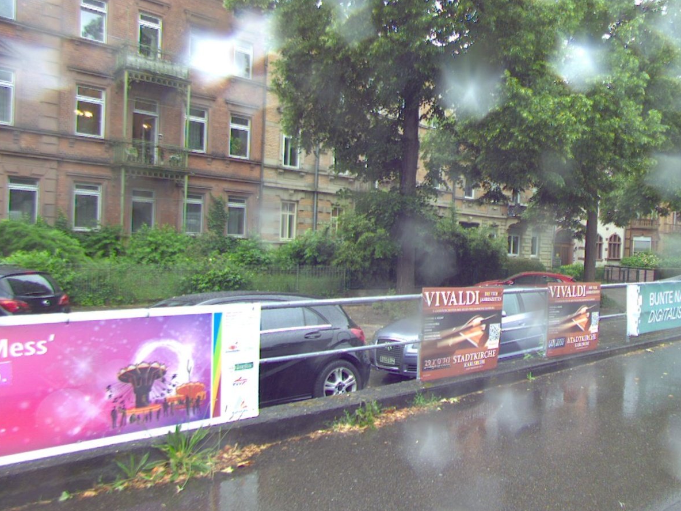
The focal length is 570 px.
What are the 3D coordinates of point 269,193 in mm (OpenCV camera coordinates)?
(-3362, -2921, 28379)

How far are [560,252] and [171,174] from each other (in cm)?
3105

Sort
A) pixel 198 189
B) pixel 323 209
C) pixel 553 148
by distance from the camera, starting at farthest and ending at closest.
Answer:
pixel 323 209 > pixel 198 189 > pixel 553 148

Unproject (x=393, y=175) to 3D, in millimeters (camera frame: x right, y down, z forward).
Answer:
(1644, -2362, 17478)

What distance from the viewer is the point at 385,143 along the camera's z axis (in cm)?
1625

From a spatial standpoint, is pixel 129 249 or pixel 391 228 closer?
pixel 391 228

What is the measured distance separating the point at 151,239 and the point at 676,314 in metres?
18.9

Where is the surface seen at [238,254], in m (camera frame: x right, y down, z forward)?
(-4.16, -0.04, 24.31)

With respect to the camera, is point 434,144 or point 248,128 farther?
point 248,128

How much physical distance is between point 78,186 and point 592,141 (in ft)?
65.2

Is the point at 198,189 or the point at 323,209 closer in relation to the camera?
the point at 198,189

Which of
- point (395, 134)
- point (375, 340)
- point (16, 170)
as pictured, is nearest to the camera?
point (375, 340)

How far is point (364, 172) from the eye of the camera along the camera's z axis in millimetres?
16507

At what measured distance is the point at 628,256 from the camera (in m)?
47.3

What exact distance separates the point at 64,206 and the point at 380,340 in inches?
731

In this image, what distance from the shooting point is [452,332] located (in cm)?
540

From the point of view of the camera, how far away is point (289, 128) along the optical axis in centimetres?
1728

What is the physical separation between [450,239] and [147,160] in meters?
13.2

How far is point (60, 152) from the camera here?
2323 cm

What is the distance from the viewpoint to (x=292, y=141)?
56.7ft

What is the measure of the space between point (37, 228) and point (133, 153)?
473cm

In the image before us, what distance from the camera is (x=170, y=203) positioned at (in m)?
25.6

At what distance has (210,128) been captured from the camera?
1046 inches
